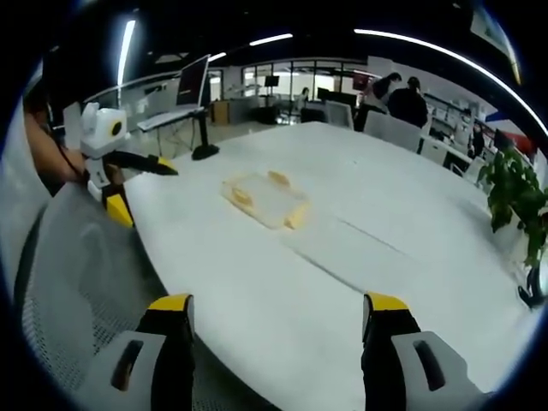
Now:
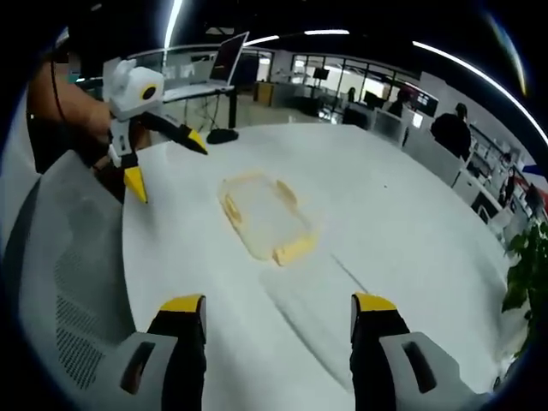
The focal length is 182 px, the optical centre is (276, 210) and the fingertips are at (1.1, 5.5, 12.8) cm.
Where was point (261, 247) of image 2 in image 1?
[273, 219]
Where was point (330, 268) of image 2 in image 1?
[333, 223]
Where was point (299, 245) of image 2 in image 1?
[303, 210]
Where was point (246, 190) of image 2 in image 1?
[244, 185]
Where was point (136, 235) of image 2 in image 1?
[158, 239]
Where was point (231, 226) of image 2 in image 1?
[241, 212]
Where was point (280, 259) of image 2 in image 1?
[292, 223]
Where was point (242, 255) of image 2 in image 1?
[258, 229]
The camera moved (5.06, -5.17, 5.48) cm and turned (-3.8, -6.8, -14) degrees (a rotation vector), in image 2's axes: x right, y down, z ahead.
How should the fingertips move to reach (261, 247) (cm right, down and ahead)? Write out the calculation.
Same point in image 1: (273, 219)
Lens distortion: small
Corrected for the turn = (273, 219) rotated by (3.8, 6.8, 14) degrees = (294, 209)
Parallax in y = 209 - 247 = -38 px
Pixels from centre = 209 - 210 = -1 px
Depth = (focal length · move down - pixels from centre · move ahead) / parallax = (182 · (-5.17) - (-1) · 5.48) / (-38) = (-940.94 - (-5.48)) / (-38) = -935.46 / (-38) = 24.6 cm
Right of the camera = (x - centre x) · depth / focal length = (261 - 276) · 24.6 / 182 = -2.0 cm
Down from the camera = (y - centre y) · depth / focal length = (247 - 210) · 24.6 / 182 = 5.0 cm
Offset = (right, down, depth) - fingertips = (-2.0, 5.0, 24.6) - (1.1, 5.5, 12.8) = (-3.1, -0.5, 11.8) cm
Would the fingertips close on that exact spot? no
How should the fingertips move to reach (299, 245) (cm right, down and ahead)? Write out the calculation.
Same point in image 1: (303, 210)
Lens distortion: small
Corrected for the turn = (303, 210) rotated by (3.8, 6.8, 14) degrees = (326, 207)
Parallax in y = 207 - 245 = -38 px
Pixels from centre = 207 - 210 = -3 px
Depth = (focal length · move down - pixels from centre · move ahead) / parallax = (182 · (-5.17) - (-3) · 5.48) / (-38) = (-940.94 - (-16.44)) / (-38) = -924.5 / (-38) = 24.3 cm
Right of the camera = (x - centre x) · depth / focal length = (299 - 276) · 24.3 / 182 = 3.1 cm
Down from the camera = (y - centre y) · depth / focal length = (245 - 210) · 24.3 / 182 = 4.7 cm
Offset = (right, down, depth) - fingertips = (3.1, 4.7, 24.3) - (1.1, 5.5, 12.8) = (2.0, -0.8, 11.5) cm
Would the fingertips close on that exact spot? no
